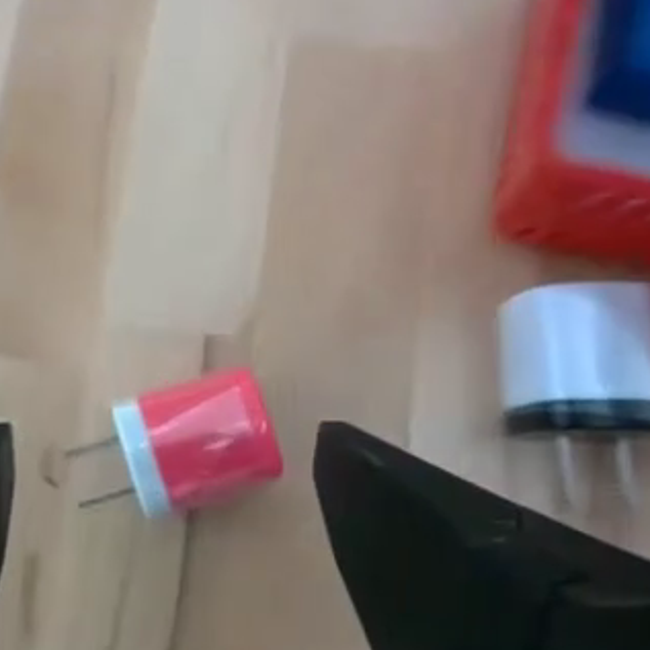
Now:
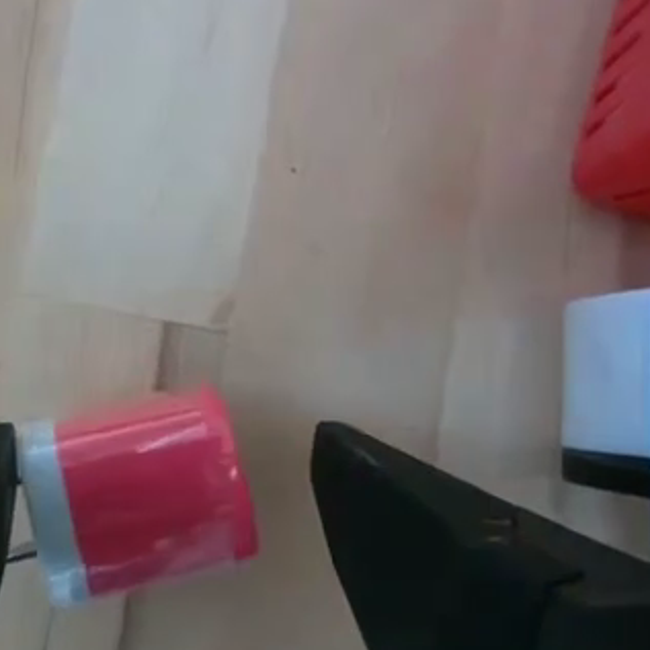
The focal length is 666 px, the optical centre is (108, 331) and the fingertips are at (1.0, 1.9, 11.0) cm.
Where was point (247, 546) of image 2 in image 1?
[275, 470]
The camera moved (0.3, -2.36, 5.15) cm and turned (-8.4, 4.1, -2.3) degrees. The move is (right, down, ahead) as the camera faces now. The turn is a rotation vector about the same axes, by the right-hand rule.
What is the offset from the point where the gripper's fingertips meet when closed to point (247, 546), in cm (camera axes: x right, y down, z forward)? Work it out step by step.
Same point in image 1: (275, 470)
Lens distortion: small
With the camera's turn undone = (275, 470) rotated by (8.4, -4.1, 2.3) degrees = (219, 375)
Shift in y = 375 - 546 = -171 px
Pixels from centre = 375 - 331 = 44 px
Depth = (focal length × move down - pixels from centre × move ahead) / shift = (666 × (-2.36) - 44 × 5.15) / (-171) = (-1571.76 - 226.6) / (-171) = -1798.36 / (-171) = 10.5 cm
Right of the camera = (x - centre x) × depth / focal length = (247 - 108) × 10.5 / 666 = 2.2 cm
Down from the camera = (y - centre y) × depth / focal length = (546 - 331) × 10.5 / 666 = 3.4 cm
Offset = (right, down, depth) - fingertips = (2.2, 3.4, 10.5) - (1.0, 1.9, 11.0) = (1.2, 1.5, -0.5) cm
Between the fingers? maybe
